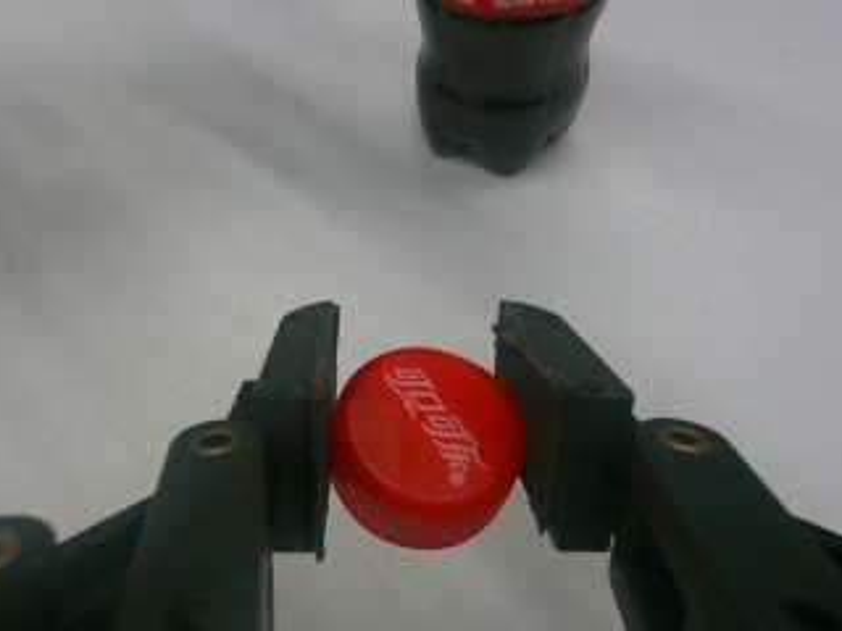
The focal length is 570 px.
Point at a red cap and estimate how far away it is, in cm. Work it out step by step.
Position in the image: (427, 427)
Edge pixels: (427, 350), (427, 548)
Apparent size = 548 - 350 = 198 px
True size ~ 2.9 cm
Depth = focal length * true size / apparent size = 570 * 2.9 / 198 = 8.3 cm
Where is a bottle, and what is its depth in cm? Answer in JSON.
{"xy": [506, 46], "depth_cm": 17.1}
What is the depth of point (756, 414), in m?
0.16
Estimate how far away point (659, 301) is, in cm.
18.4
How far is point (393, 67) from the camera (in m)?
0.26
